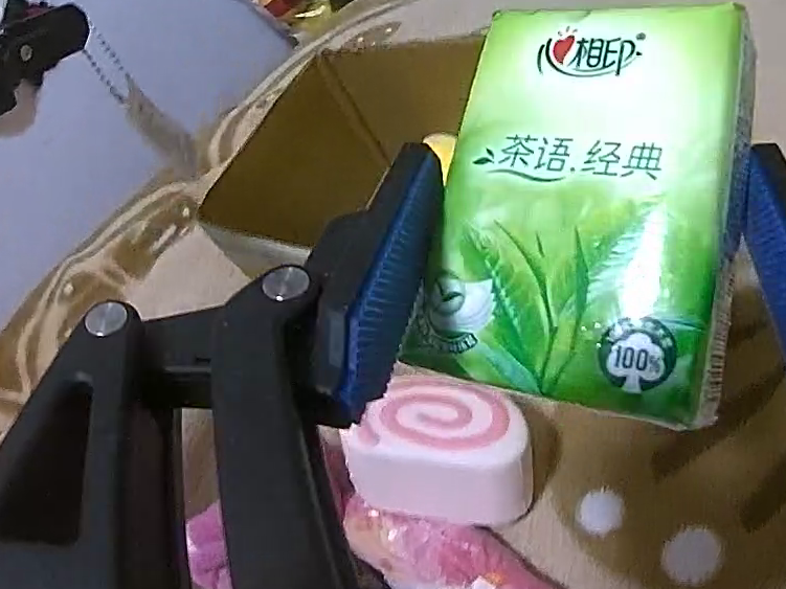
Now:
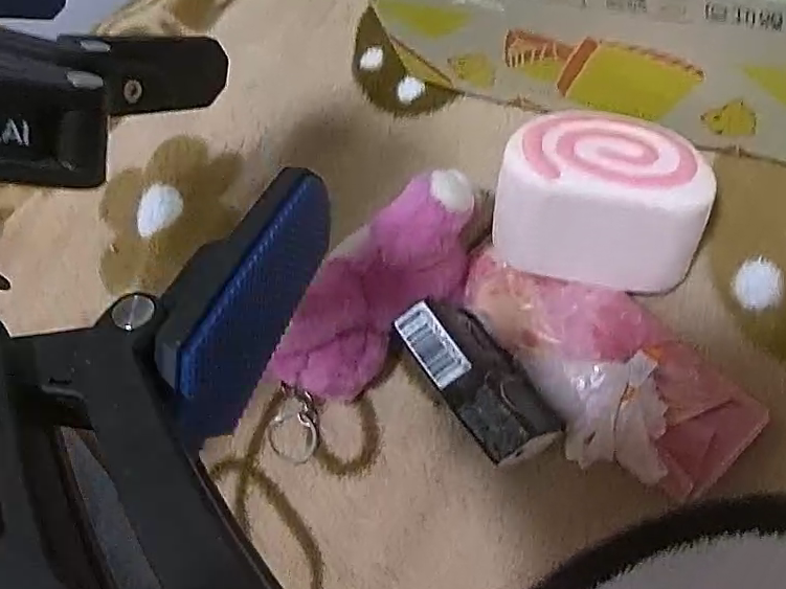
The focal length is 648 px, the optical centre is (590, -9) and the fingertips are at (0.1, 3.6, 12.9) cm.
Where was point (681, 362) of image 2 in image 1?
[517, 586]
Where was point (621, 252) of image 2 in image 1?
[451, 497]
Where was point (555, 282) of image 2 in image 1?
[410, 518]
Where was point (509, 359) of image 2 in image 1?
[380, 577]
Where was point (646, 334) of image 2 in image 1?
[486, 562]
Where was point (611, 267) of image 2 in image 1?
[449, 507]
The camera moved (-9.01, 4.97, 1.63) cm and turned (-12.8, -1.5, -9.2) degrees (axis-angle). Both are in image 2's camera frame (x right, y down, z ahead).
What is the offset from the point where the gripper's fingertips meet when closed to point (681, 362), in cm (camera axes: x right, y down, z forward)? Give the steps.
Same point in image 1: (517, 586)
Lens distortion: too large to triangulate
Estimated depth ≈ 20.4 cm
Right of the camera ≈ 3.3 cm
Down from the camera ≈ 13.4 cm
From the fingertips = (right, down, depth) - fingertips = (3.3, 13.4, 20.4) - (0.1, 3.6, 12.9) = (3.2, 9.8, 7.5) cm
Between the fingers? no
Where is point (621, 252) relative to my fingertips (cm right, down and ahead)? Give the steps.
Same point in image 1: (451, 497)
Lens distortion: too large to triangulate
Estimated depth ≈ 22.4 cm
Right of the camera ≈ 1.1 cm
Down from the camera ≈ 9.6 cm
From the fingertips = (right, down, depth) - fingertips = (1.1, 9.6, 22.4) - (0.1, 3.6, 12.9) = (1.0, 6.0, 9.5) cm
Between the fingers? no
